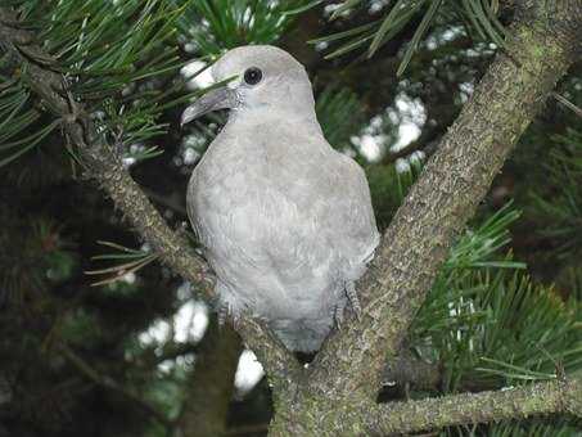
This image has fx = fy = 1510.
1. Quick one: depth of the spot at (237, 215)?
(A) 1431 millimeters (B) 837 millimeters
(B)
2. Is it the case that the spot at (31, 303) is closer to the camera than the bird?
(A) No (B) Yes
(A)
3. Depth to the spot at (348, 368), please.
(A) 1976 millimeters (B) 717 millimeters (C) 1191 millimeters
(B)
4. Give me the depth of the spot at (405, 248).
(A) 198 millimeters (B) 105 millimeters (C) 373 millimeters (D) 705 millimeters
(D)
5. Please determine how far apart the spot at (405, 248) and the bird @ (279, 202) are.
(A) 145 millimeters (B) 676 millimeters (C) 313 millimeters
(A)
